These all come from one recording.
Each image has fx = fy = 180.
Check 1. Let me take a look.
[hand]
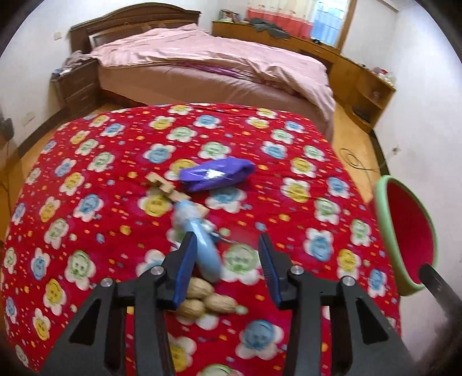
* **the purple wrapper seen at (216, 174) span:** 7.9 cm
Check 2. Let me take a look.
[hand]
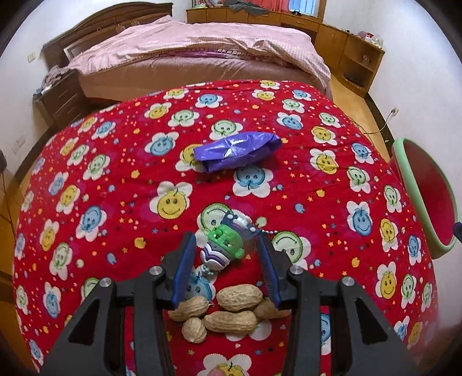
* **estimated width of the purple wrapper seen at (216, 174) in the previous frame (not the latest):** 3.1 cm
